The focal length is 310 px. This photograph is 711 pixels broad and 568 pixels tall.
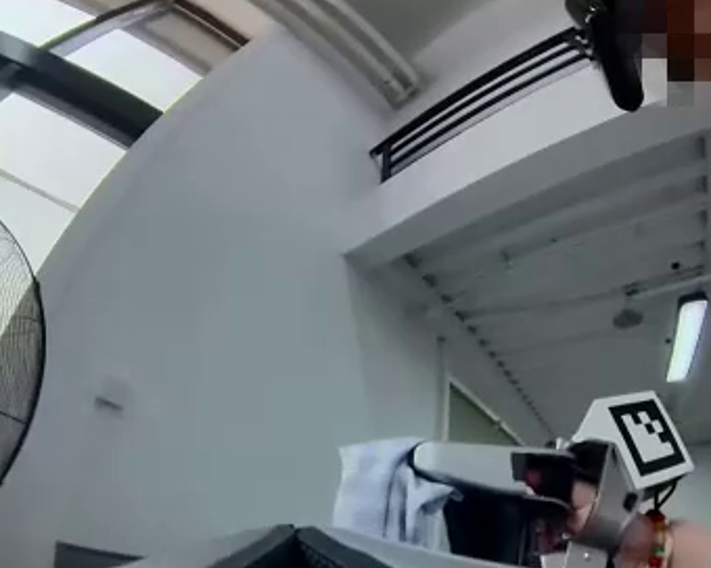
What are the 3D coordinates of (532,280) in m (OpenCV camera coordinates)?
(1.238, -0.067, 2.206)

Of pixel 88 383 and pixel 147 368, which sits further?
pixel 147 368

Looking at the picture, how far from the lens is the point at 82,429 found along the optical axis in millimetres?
613

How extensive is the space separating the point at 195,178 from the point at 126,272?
0.555 meters

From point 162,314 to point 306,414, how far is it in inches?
28.15

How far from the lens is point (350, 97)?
2.913 metres

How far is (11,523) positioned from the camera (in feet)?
1.144

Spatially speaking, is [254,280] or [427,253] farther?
[427,253]

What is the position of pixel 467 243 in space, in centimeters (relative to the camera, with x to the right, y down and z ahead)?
(70.1, -27.0, 206.0)

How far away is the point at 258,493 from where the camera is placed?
93.0 cm

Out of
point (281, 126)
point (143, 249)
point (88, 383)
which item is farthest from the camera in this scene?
point (281, 126)

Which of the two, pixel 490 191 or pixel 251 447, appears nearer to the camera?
pixel 251 447

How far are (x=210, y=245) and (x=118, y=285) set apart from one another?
41.0cm

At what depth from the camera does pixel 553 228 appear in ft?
6.088

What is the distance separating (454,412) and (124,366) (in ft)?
8.813

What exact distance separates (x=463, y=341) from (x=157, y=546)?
101.53 inches

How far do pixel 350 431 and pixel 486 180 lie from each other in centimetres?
130.3

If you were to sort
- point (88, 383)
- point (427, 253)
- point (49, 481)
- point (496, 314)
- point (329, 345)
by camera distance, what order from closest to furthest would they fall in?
point (49, 481), point (88, 383), point (329, 345), point (427, 253), point (496, 314)

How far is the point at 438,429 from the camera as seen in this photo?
205.6 centimetres

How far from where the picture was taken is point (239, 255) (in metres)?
1.290

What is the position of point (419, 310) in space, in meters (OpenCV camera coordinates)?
(0.457, 0.177, 2.304)

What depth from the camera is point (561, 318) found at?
8.004 ft

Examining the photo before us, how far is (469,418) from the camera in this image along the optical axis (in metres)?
2.924
